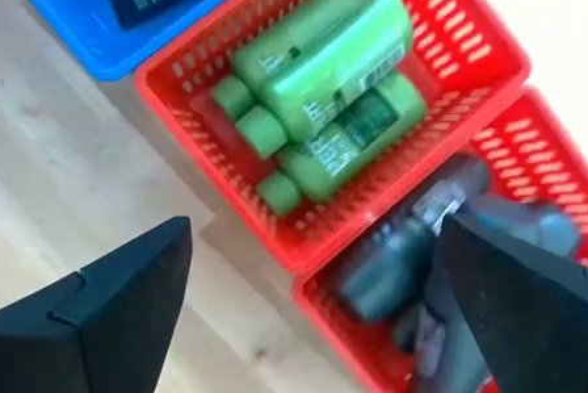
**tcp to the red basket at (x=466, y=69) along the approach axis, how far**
Around 14.0 centimetres forward.

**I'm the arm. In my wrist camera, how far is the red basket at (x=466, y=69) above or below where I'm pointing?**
Approximately 2.4 centimetres up.

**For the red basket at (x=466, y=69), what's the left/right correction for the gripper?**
Something like 8.8 centimetres right.

